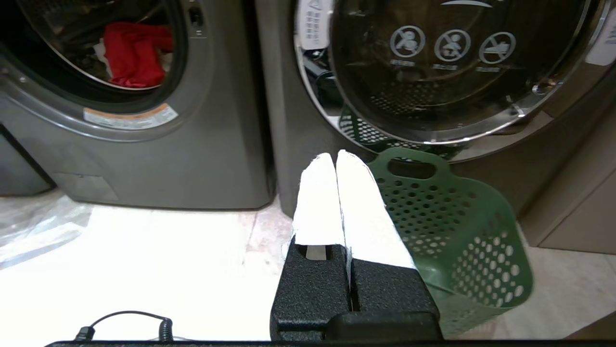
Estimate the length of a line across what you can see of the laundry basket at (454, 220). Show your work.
Actual size ~ 30.8 cm
Edges: (423, 151), (497, 315)
Apparent size = sqrt((497 - 423)**2 + (315 - 151)**2) = 180 px
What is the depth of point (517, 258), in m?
0.54
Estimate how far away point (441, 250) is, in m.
0.79
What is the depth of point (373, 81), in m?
0.58
